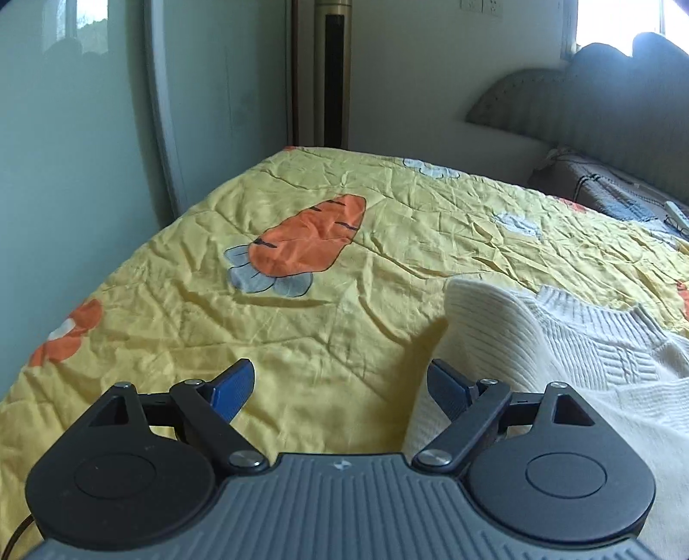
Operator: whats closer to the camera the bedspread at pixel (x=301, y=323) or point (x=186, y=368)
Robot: The nearer one is point (x=186, y=368).
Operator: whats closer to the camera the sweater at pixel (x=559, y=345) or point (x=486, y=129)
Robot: The nearer one is the sweater at pixel (x=559, y=345).
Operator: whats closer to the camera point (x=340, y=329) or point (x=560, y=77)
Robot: The nearer one is point (x=340, y=329).
